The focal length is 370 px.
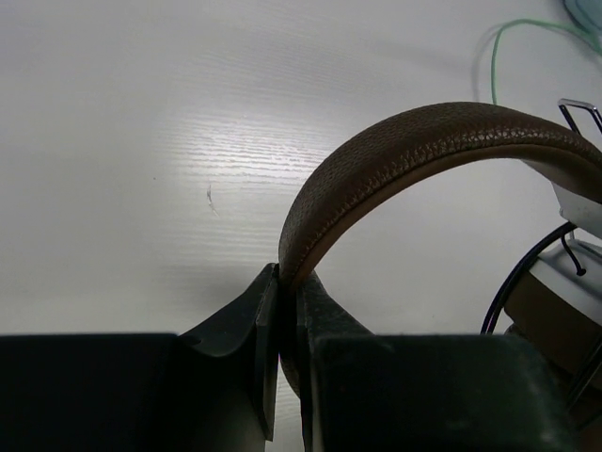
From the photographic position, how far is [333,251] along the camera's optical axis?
289 mm

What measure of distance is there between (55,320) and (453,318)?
0.995ft

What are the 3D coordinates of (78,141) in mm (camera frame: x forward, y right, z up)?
(228, -141, 56)

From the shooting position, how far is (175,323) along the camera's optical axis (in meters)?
0.24

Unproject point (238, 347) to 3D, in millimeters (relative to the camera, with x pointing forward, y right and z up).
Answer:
(65, -12, -20)

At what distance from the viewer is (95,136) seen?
0.23 metres

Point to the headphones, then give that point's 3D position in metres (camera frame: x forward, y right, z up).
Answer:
(424, 132), at (0.103, 0.034, 0.028)

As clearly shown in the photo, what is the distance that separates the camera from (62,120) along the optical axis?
0.23 meters

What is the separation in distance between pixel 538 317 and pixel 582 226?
47mm

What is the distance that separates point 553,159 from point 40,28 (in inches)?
11.17

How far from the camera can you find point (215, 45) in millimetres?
268

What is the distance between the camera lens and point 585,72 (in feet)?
1.44

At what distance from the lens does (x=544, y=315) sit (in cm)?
16.4

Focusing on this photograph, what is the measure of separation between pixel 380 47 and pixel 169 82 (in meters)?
0.19

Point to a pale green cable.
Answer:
(494,67)

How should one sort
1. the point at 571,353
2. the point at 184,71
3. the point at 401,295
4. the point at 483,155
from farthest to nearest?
the point at 401,295 → the point at 184,71 → the point at 571,353 → the point at 483,155

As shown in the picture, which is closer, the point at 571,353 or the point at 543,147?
the point at 543,147

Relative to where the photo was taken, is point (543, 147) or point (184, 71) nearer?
point (543, 147)

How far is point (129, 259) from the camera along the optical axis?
0.23 m
